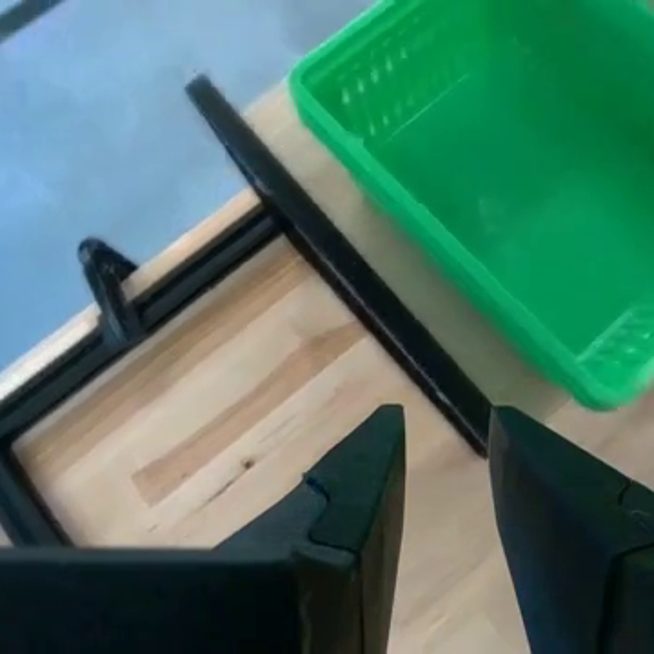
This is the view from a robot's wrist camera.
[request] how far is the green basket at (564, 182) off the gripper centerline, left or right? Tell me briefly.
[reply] Probably 5.9 cm to the right.
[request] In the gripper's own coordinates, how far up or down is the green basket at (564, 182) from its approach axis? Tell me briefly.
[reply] You need 3.0 cm up.
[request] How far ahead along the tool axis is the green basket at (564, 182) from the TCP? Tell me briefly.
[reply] Approximately 16.5 cm.
